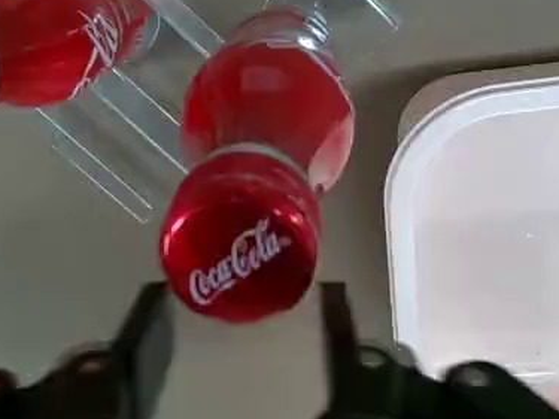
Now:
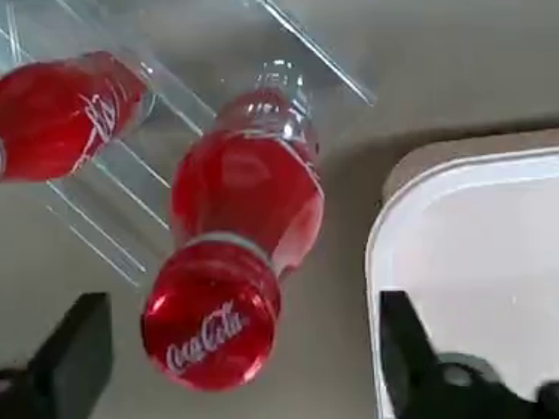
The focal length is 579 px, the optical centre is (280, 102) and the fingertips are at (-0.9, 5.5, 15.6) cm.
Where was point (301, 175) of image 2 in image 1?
[332, 87]
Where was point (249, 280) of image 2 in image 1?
[286, 194]
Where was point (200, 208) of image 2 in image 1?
[219, 120]
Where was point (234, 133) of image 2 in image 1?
[253, 43]
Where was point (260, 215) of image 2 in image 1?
[290, 125]
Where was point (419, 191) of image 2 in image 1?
[444, 119]
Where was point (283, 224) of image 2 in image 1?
[317, 135]
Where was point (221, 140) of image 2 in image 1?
[238, 51]
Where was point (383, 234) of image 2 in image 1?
[407, 163]
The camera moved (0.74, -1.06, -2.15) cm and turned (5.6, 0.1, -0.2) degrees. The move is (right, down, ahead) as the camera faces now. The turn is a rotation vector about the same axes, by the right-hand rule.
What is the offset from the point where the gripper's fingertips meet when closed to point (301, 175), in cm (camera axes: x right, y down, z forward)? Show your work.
In image 1: (332, 87)
Lens distortion: small
Without the rotation = (332, 87) rotated by (-5.6, -0.1, 0.2) degrees = (331, 144)
Parallax in y = 144 - 175 = -31 px
Pixels from centre = 144 - 102 = 42 px
Depth = (focal length * move down - pixels from centre * move ahead) / parallax = (579 * (-1.06) - 42 * (-2.15)) / (-31) = (-613.74 - (-90.3)) / (-31) = -523.44 / (-31) = 16.9 cm
Right of the camera = (x - centre x) * depth / focal length = (301 - 280) * 16.9 / 579 = 0.6 cm
Down from the camera = (y - centre y) * depth / focal length = (175 - 102) * 16.9 / 579 = 2.1 cm
From the fingertips = (right, down, depth) - fingertips = (0.6, 2.1, 16.9) - (-0.9, 5.5, 15.6) = (1.5, -3.4, 1.3) cm
Between the fingers? no
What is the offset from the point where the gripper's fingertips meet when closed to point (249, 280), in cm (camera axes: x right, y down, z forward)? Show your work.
In image 1: (286, 194)
Lens distortion: small
Without the rotation = (286, 194) rotated by (-5.6, -0.1, 0.2) degrees = (285, 253)
Parallax in x = 285 - 249 = 36 px
Pixels from centre = 285 - 280 = 5 px
Depth = (focal length * move right - pixels from centre * move ahead) / parallax = (579 * 0.74 - 5 * (-2.15)) / 36 = (428.46 - (-10.75)) / 36 = 439.21 / 36 = 12.2 cm
Right of the camera = (x - centre x) * depth / focal length = (249 - 280) * 12.2 / 579 = -0.7 cm
Down from the camera = (y - centre y) * depth / focal length = (280 - 102) * 12.2 / 579 = 3.8 cm
From the fingertips = (right, down, depth) - fingertips = (-0.7, 3.8, 12.2) - (-0.9, 5.5, 15.6) = (0.2, -1.7, -3.4) cm
Between the fingers? no
